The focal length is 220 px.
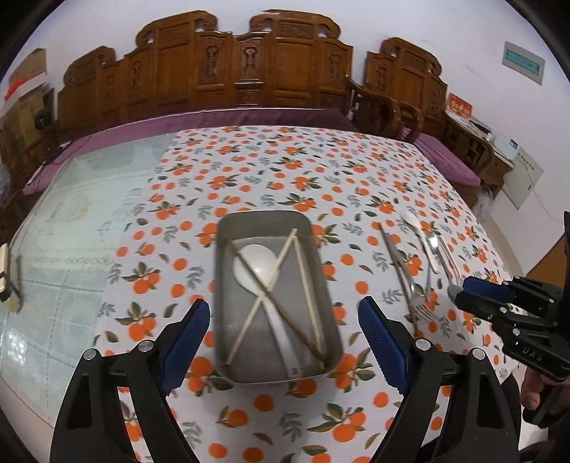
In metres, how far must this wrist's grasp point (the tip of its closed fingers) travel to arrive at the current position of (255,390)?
0.147

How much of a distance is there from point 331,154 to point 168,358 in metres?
0.558

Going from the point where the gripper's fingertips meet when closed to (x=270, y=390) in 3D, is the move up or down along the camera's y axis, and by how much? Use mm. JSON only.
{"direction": "down", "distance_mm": 127}

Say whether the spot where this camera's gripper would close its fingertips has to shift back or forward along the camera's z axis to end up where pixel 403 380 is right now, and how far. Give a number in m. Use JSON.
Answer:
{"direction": "back", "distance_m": 0.069}

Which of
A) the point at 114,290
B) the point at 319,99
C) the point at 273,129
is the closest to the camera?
the point at 114,290

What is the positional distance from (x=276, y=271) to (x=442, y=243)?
1.127 feet

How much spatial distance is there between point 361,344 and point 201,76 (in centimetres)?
138.5

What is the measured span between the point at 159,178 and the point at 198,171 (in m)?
0.092

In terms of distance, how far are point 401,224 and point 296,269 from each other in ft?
0.784

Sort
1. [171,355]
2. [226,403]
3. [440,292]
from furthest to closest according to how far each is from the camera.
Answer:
[440,292], [226,403], [171,355]

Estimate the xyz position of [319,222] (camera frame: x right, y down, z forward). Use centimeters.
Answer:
(5.9, -3.4, 36.4)

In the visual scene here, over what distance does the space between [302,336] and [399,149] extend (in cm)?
69.0

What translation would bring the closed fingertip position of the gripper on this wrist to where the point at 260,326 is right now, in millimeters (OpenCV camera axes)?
(-29, 65, 116)

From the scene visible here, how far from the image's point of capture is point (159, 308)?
24.3 centimetres

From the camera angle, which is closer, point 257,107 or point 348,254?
point 348,254

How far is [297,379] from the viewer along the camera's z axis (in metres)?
0.201

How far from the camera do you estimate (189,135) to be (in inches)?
21.71

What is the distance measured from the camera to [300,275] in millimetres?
295

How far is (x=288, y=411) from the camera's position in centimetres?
18.5

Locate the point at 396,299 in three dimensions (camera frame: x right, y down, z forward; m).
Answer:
(0.163, 0.084, 0.283)

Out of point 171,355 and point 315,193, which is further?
point 315,193

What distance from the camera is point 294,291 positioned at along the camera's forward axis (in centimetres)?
27.9

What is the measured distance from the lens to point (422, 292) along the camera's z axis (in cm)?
29.2

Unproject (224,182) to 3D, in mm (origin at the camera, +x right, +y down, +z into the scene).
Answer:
(-119, -120, 414)

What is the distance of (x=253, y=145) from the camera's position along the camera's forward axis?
1.709 ft

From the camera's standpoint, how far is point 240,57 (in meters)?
0.880
